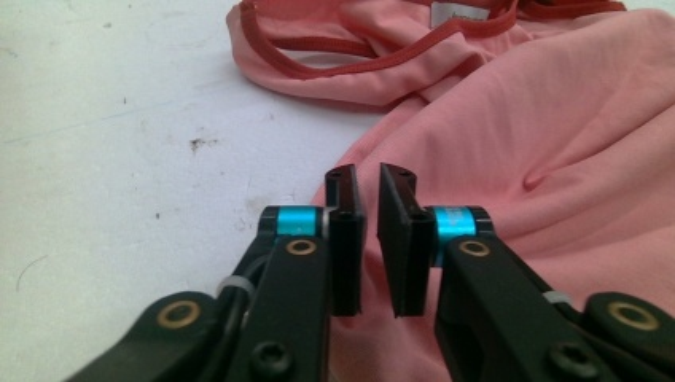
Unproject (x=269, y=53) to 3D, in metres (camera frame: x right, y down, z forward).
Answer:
(-0.038, -0.078, 0.195)

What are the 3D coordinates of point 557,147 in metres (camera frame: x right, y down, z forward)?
(0.105, -0.021, 0.163)

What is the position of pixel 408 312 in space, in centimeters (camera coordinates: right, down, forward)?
(1.7, 3.0, 8.5)

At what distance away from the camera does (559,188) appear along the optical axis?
0.14 m

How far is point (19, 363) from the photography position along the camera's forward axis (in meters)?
0.10

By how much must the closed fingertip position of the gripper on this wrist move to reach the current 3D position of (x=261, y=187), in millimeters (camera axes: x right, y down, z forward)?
(-43, -9, 41)

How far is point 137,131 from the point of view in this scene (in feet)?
0.57

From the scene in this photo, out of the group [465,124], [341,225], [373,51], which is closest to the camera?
[341,225]

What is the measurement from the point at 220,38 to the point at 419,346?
234mm

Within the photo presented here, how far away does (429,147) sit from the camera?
0.13 meters

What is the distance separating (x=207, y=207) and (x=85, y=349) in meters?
0.06

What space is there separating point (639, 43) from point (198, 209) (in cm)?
24.8

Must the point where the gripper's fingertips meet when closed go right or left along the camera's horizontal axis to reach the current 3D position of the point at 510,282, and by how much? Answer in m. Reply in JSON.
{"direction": "right", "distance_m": 0.021}

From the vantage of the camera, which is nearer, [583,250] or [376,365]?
[376,365]

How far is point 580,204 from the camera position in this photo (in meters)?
0.13

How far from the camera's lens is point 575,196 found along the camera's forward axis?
0.428 feet

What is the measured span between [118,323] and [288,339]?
0.307 feet

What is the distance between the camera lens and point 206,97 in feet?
0.64

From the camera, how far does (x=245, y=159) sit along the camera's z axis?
0.539 feet

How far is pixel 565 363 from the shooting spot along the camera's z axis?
4.5cm

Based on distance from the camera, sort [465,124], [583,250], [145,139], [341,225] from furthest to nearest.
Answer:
[145,139] → [465,124] → [583,250] → [341,225]

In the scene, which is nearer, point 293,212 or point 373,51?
point 293,212

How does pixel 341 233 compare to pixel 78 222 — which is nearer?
pixel 341 233

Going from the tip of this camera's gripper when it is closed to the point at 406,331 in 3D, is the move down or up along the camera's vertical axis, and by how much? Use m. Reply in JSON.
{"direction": "down", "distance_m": 0.030}

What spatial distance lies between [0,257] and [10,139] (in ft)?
0.24

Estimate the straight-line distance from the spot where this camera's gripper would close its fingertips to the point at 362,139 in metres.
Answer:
0.07

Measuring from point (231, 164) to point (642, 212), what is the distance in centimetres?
17.8
